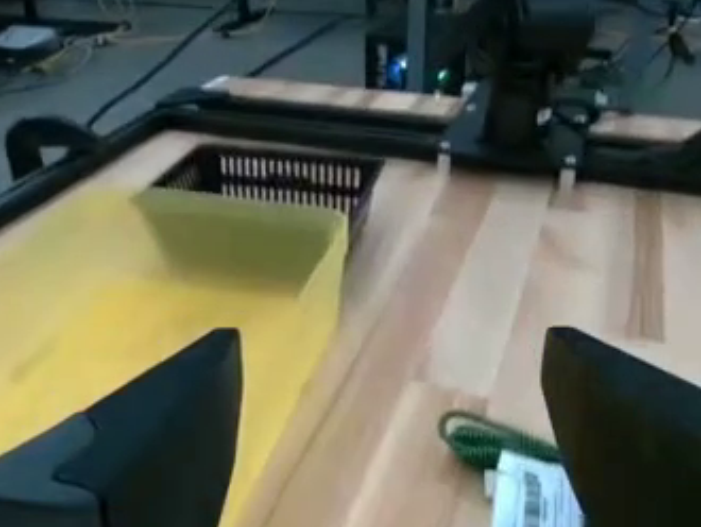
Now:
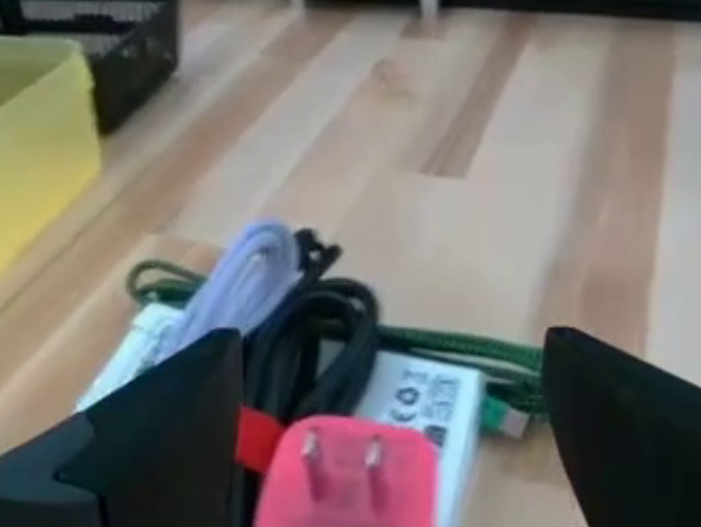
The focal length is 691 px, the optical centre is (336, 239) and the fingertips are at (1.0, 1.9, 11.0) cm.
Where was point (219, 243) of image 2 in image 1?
[479, 391]
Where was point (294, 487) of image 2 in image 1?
out of view
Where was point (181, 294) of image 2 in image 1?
[496, 441]
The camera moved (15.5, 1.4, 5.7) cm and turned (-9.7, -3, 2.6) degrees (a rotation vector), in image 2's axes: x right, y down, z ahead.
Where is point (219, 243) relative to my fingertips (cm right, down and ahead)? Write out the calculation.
Same point in image 1: (479, 391)
Lens distortion: small
With the camera's turn undone = (479, 391) rotated by (9.7, 3, -2.6) degrees = (518, 265)
Parallax in x = 518 - 219 = 299 px
Pixels from centre = 518 - 336 = 182 px
Depth = (focal length · move right - pixels from centre · move ahead) / parallax = (691 · 15.5 - 182 · 5.7) / 299 = (10710.5 - 1037.4) / 299 = 9673.1 / 299 = 32.4 cm
Right of the camera = (x - centre x) · depth / focal length = (219 - 336) · 32.4 / 691 = -5.5 cm
Down from the camera = (y - centre y) · depth / focal length = (243 - 239) · 32.4 / 691 = 0.2 cm
From the fingertips = (right, down, depth) - fingertips = (-5.5, 0.2, 32.4) - (1.0, 1.9, 11.0) = (-6.5, -1.7, 21.4) cm
Between the fingers? no
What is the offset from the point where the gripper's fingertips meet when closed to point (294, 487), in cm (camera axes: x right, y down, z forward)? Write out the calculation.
Same point in image 1: out of view, so can't triangulate
Depth by eye ≈ 13.9 cm
Right of the camera = (x - centre x) · depth / focal length = (294 - 336) · 13.9 / 691 = -0.8 cm
Down from the camera = (y - centre y) · depth / focal length = (487 - 239) · 13.9 / 691 = 5.0 cm
From the fingertips = (right, down, depth) - fingertips = (-0.8, 5.0, 13.9) - (1.0, 1.9, 11.0) = (-1.8, 3.1, 2.9) cm
Between the fingers? no
